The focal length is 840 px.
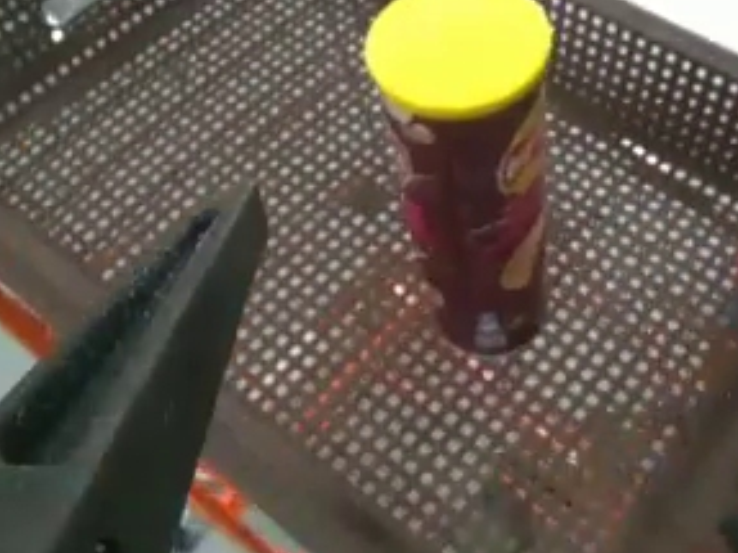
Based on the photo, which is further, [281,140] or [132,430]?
[281,140]

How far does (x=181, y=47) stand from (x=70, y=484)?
1.880 ft

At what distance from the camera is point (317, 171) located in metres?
0.560

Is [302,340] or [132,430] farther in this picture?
[302,340]

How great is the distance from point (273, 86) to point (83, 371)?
20.34 inches

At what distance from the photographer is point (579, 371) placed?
0.466 m

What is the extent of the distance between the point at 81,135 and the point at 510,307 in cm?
32.2

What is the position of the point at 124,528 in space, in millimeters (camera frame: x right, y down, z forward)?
(-23, 25, 87)

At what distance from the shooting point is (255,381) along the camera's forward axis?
0.501 m

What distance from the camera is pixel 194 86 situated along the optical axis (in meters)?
0.602

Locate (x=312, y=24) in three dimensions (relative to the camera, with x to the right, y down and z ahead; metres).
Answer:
(-0.037, -0.177, 0.606)

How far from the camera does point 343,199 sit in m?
0.548

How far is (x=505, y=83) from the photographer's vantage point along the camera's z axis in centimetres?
31.7

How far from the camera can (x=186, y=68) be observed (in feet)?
1.996

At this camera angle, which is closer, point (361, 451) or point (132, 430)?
point (132, 430)

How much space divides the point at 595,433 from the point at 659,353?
0.061 m

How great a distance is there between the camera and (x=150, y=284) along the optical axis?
11.1 centimetres

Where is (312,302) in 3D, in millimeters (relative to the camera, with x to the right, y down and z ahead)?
(-31, 15, 518)

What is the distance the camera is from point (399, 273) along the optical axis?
0.517 metres

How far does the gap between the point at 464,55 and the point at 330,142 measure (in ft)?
0.807

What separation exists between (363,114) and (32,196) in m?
0.217
